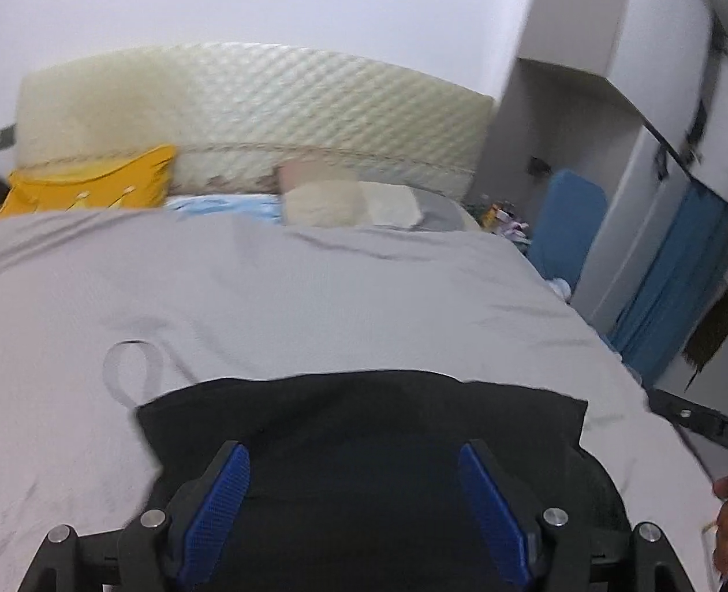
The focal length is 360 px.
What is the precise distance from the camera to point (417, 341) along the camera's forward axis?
62.4 cm

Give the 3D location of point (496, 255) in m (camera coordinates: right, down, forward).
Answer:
(0.387, -0.127, 0.987)

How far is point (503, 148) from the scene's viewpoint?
4.455 feet

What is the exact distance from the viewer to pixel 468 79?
1.204m

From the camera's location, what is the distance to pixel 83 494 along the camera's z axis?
0.846 ft

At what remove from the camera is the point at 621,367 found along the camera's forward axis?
29.21 inches

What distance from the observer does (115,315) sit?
489 millimetres

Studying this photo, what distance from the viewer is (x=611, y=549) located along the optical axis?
0.053m

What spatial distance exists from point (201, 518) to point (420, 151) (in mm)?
1338

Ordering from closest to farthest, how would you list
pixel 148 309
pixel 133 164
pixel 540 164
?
pixel 148 309 → pixel 133 164 → pixel 540 164

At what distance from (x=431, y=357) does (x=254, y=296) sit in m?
0.330

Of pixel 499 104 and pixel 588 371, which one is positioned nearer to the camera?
pixel 588 371

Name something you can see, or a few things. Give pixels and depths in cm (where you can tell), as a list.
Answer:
- black garment [361, 410]
- quilted cream headboard [257, 110]: 99.8 cm
- yellow cushion [90, 185]: 78.2 cm
- pale folded pillow [327, 199]: 97.6 cm

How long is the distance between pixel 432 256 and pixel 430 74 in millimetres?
805

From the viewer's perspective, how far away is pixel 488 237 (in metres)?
1.065

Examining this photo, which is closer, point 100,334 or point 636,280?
point 100,334

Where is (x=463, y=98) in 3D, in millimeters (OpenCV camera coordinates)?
(373, -762, 1161)

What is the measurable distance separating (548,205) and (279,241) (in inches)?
34.04
